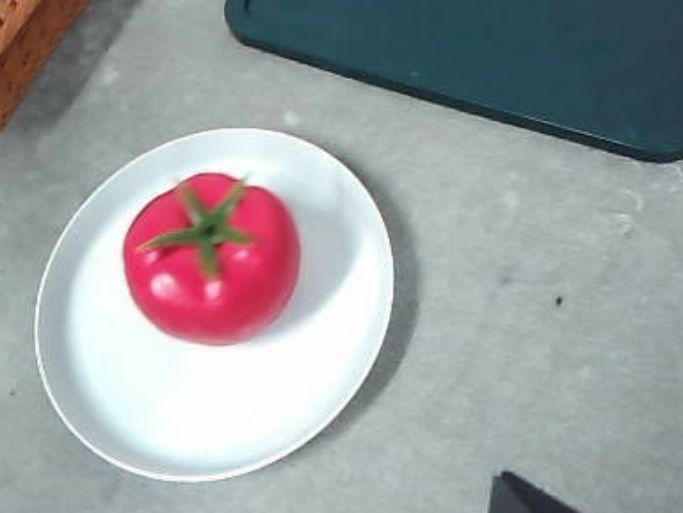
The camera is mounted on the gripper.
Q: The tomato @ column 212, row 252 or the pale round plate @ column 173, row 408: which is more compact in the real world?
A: tomato
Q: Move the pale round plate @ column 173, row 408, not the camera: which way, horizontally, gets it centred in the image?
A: right
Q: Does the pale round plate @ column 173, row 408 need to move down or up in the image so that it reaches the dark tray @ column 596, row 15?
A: up
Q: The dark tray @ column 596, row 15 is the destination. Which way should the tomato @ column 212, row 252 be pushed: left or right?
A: right
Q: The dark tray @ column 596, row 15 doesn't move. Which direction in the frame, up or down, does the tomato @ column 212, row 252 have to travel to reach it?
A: up
